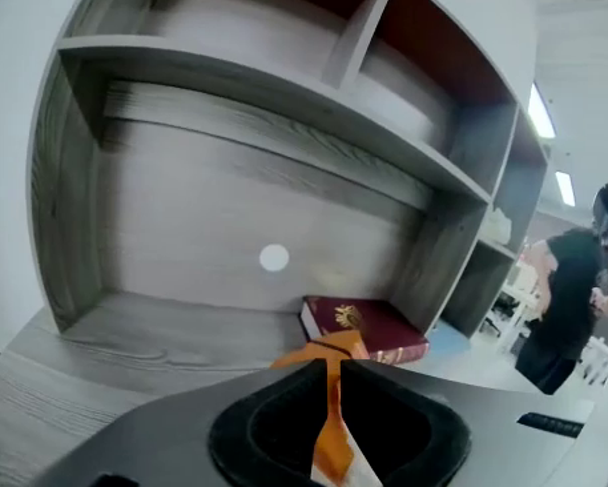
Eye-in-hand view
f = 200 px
does the camera sit more than 20 cm from the surface at column 237, row 265
(a) No
(b) Yes

(b)

The surface at column 419, row 324 to the surface at column 374, row 190, how far?
(a) 19 cm
(b) 29 cm
(c) 13 cm

(b)

Quick one: the surface at column 354, row 204 or the surface at column 373, row 277, which is farther out from the camera?
(a) the surface at column 354, row 204
(b) the surface at column 373, row 277

(b)

Give me the direct distance from the surface at column 354, row 204 to the surface at column 237, row 265.
(a) 23 cm
(b) 34 cm
(c) 72 cm
(d) 49 cm

(a)

At what distance from the camera does the surface at column 419, row 324 appear?
(a) 35 cm
(b) 20 cm
(c) 62 cm
(d) 12 cm

(a)

Please verify whether the lens is less than 20 cm from the surface at column 374, row 190.
(a) No
(b) Yes

(a)

How much distance lies between the surface at column 373, row 277 and the surface at column 310, row 193, point to point?
(a) 23 cm
(b) 7 cm
(c) 10 cm
(d) 15 cm

(a)

How far away does the surface at column 310, row 193 sit from the point where this was shot?
(a) 33 cm
(b) 15 cm

(a)

